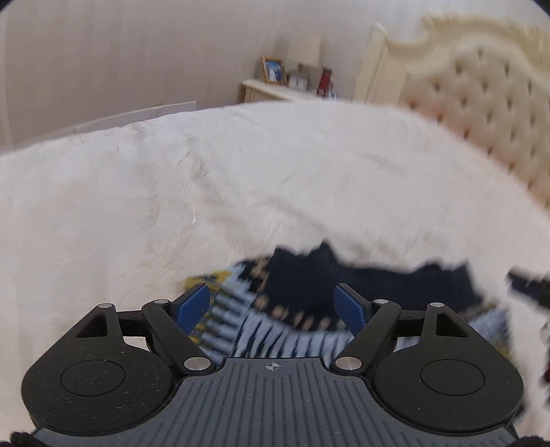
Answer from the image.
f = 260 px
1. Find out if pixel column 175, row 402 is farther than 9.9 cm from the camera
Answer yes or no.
No.
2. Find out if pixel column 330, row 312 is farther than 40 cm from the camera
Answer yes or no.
No.
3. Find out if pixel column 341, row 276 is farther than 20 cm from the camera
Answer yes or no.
Yes.
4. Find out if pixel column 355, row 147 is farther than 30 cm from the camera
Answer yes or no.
Yes.
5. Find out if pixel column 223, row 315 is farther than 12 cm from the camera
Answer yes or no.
Yes.
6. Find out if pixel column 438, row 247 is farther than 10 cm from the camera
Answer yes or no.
Yes.
